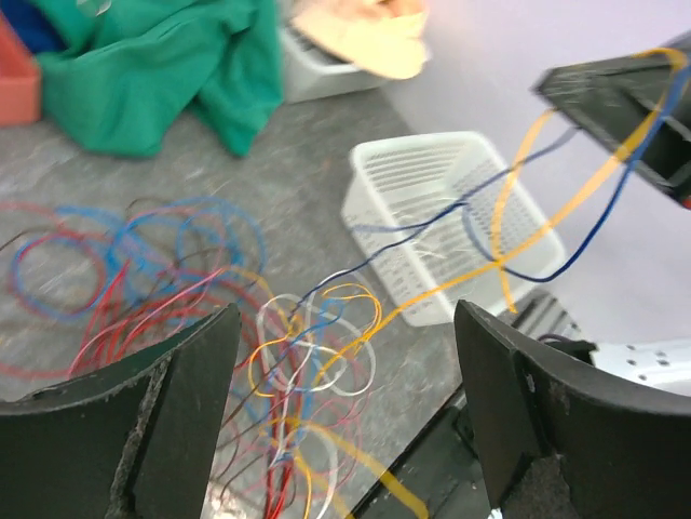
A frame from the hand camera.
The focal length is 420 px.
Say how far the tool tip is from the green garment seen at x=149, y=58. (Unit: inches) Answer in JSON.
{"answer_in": 16.8}
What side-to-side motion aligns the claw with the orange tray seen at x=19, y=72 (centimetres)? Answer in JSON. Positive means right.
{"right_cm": -31.1}
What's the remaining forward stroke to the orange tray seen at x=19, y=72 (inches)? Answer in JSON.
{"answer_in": 12.2}
